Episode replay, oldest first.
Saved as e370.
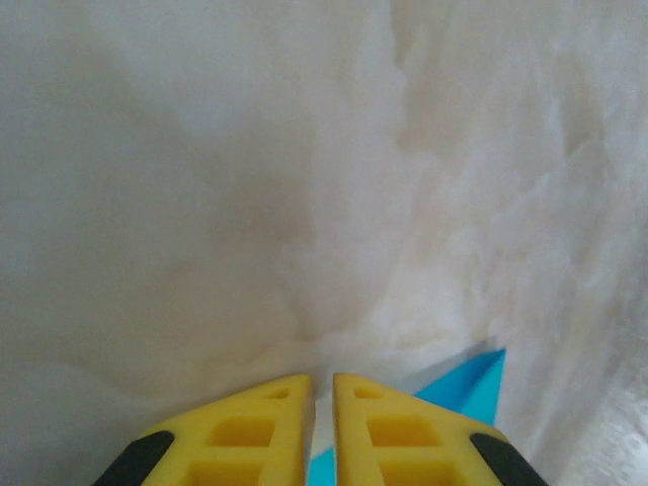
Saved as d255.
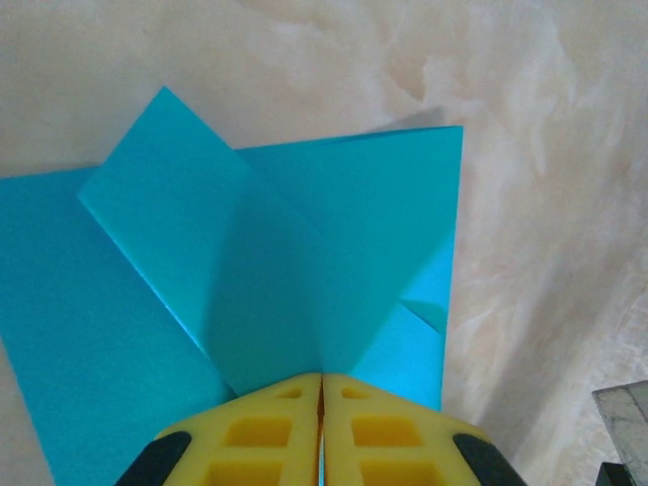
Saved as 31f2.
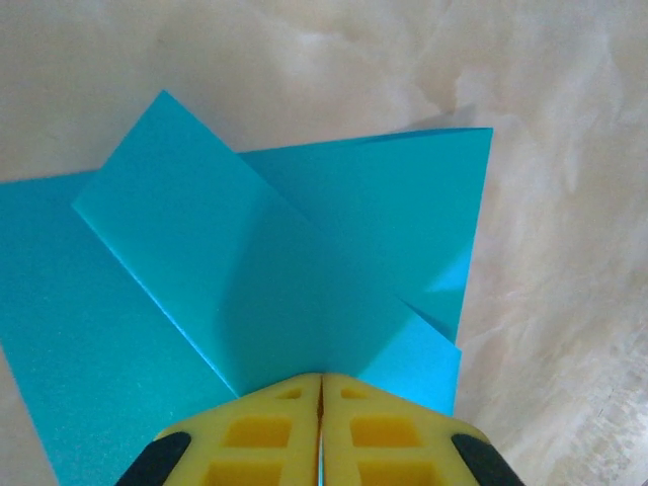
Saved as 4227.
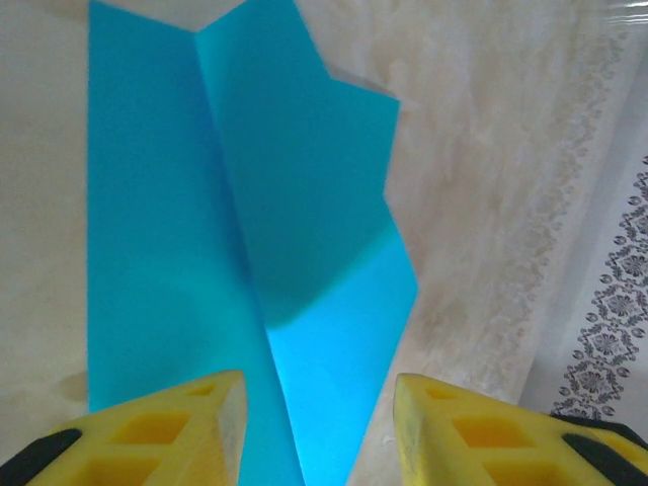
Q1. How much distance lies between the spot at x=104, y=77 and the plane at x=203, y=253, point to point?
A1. about 4.1 centimeters

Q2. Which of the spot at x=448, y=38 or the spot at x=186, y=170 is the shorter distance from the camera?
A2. the spot at x=186, y=170

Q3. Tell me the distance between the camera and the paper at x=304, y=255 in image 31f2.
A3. about 7.7 centimeters

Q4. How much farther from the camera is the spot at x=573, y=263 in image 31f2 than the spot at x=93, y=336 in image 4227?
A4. 6.9 centimeters

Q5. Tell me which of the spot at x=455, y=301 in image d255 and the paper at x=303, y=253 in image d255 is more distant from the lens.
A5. the spot at x=455, y=301 in image d255

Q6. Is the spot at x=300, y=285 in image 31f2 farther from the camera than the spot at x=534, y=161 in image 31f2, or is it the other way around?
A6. the spot at x=534, y=161 in image 31f2

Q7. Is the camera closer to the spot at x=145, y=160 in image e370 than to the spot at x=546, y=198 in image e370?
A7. yep

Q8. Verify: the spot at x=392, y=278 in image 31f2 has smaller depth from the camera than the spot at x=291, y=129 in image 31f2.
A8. nope

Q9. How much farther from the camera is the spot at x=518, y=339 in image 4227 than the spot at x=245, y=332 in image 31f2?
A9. 35.1 centimeters

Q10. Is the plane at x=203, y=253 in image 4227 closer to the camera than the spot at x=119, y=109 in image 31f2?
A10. nope

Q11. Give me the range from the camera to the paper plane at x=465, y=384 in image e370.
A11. about 12.9 centimeters

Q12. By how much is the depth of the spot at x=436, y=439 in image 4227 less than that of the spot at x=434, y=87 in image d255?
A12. 3.0 centimeters

